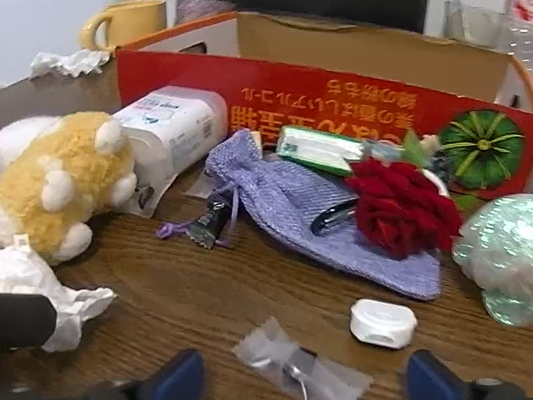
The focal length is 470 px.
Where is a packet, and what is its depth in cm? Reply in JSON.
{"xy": [304, 367], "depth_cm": 17.3}
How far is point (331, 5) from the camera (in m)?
0.557
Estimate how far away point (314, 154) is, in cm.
26.0
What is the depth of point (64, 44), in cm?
86.4
